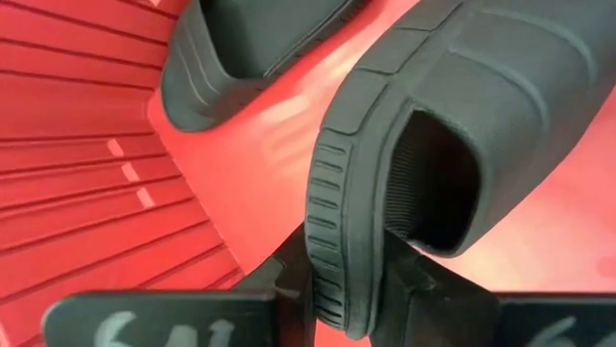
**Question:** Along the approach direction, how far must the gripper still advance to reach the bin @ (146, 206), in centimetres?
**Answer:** That'd be 18.2 centimetres.

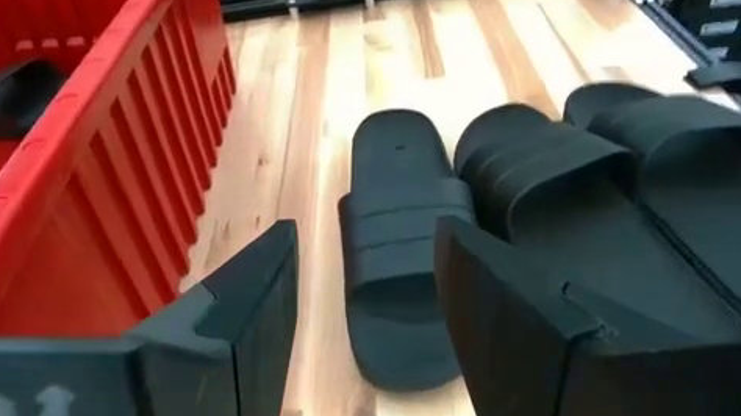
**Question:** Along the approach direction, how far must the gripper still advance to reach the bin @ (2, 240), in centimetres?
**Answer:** That'd be 4.7 centimetres.

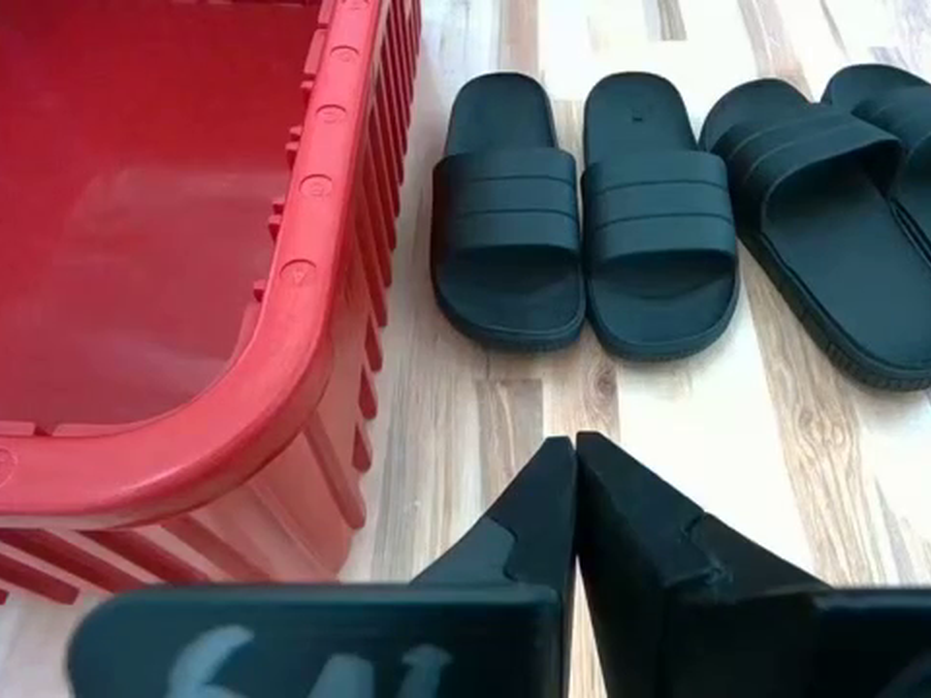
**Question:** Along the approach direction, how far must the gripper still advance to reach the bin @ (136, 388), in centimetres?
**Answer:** That'd be 23.6 centimetres.

